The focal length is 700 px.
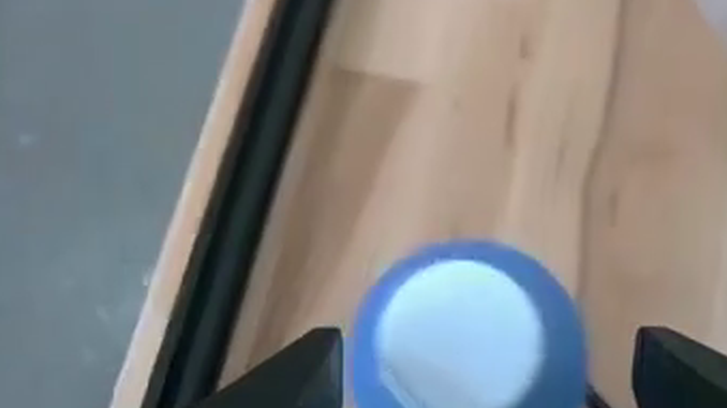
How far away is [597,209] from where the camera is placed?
0.909 feet

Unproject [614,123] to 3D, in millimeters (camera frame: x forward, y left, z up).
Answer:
(287, -106, 34)

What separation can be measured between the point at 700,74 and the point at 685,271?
0.087 meters

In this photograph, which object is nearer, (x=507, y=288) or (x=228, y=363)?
(x=507, y=288)

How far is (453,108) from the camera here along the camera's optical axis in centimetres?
30.2

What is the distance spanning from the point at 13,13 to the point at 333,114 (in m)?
1.389

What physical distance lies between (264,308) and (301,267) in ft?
0.073

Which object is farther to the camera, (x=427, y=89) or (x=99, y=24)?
(x=99, y=24)

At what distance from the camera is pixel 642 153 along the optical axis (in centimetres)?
28.1

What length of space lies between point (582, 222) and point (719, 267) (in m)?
0.056

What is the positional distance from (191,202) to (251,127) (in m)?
0.040

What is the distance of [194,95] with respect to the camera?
4.385 ft

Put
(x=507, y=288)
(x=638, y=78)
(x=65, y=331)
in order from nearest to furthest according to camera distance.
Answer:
(x=507, y=288), (x=638, y=78), (x=65, y=331)

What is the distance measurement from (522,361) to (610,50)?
0.225 meters

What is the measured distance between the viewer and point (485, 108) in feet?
0.983

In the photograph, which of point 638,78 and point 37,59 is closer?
point 638,78

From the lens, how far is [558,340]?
133 mm

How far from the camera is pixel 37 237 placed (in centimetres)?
131.1

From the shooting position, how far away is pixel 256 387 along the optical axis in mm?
82

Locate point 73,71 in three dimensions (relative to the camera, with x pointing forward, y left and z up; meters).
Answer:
(1.403, 0.554, 0.253)

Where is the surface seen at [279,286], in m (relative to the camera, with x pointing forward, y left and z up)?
(0.292, 0.034, -0.035)

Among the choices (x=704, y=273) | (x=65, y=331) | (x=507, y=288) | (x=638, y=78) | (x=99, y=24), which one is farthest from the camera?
(x=99, y=24)

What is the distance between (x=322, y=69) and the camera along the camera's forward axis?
0.319m
